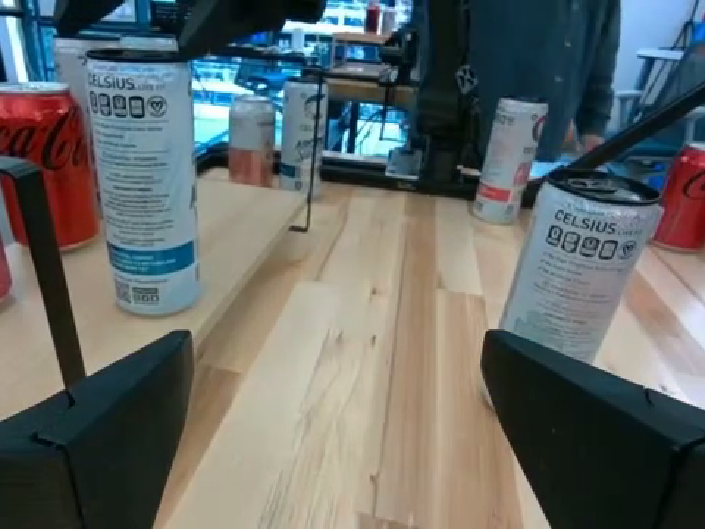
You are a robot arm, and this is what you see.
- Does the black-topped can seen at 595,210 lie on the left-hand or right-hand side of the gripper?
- Right.
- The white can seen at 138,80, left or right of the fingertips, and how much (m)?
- 0.091m to the left.
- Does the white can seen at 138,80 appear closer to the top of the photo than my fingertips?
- Yes.
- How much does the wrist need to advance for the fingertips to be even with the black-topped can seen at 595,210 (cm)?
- Roughly 13.9cm.
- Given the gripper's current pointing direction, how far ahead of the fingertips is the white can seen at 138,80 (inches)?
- Roughly 6.5in.
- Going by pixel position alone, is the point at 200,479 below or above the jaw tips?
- Below.
